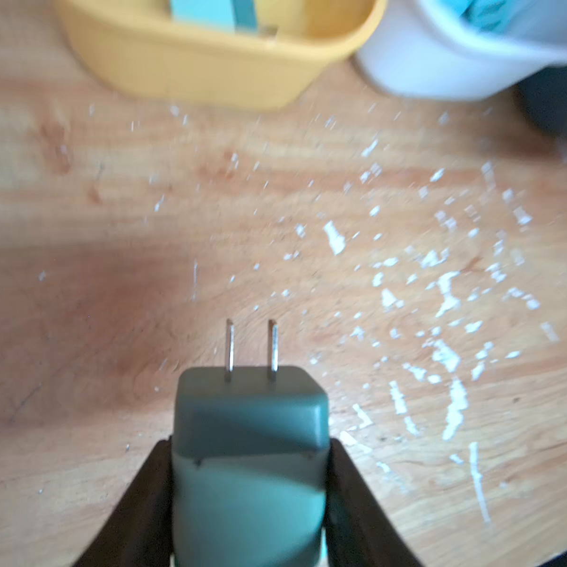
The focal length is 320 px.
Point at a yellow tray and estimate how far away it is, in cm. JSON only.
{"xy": [158, 57], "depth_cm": 13.5}
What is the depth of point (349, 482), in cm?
7.4
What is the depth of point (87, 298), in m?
0.159
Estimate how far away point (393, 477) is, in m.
0.199
